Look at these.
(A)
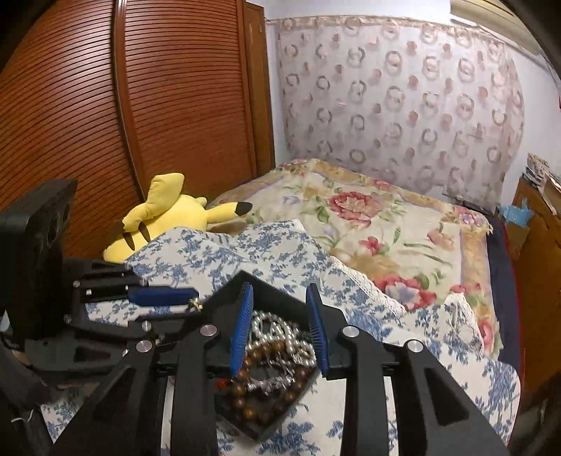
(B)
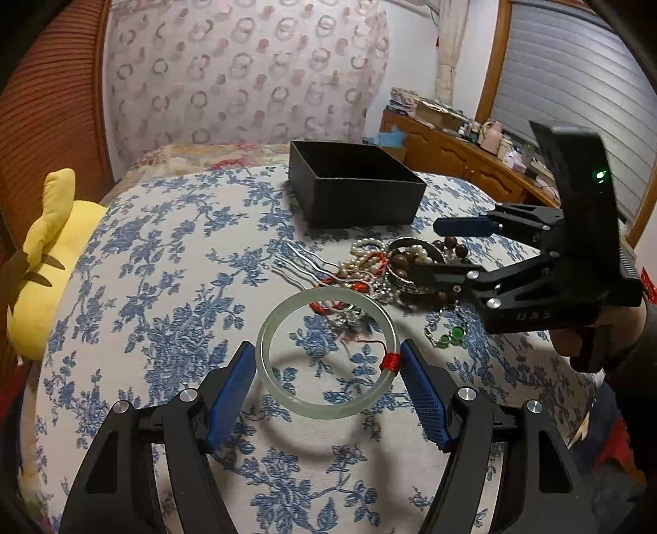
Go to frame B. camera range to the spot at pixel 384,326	12.7 centimeters
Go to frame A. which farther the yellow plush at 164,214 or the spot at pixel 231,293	The yellow plush at 164,214
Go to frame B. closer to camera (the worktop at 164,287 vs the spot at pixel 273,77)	The worktop at 164,287
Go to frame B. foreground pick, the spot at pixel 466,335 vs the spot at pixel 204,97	The spot at pixel 466,335
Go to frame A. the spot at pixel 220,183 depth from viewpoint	112.7 centimeters
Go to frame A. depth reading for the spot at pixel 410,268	63.7 centimeters
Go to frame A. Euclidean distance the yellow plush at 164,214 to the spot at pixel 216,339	65.2 centimeters
